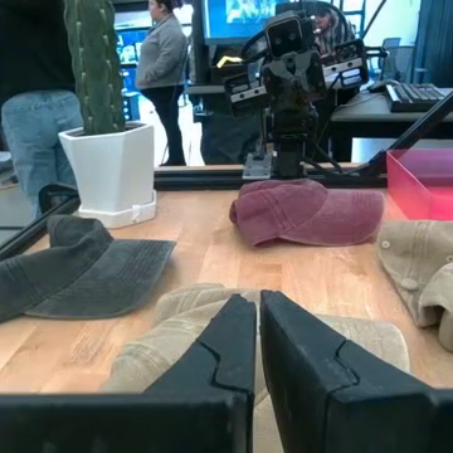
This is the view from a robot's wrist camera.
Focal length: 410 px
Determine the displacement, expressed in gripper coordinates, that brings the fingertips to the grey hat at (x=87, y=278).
left: 14.6 centimeters; down: 14.0 centimeters; forward: 29.2 centimeters
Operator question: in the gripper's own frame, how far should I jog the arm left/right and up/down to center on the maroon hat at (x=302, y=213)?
right: 10.4 centimeters; down: 10.7 centimeters
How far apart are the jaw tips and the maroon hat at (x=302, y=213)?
around 44.5 centimeters
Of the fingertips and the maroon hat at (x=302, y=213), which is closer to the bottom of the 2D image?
the fingertips
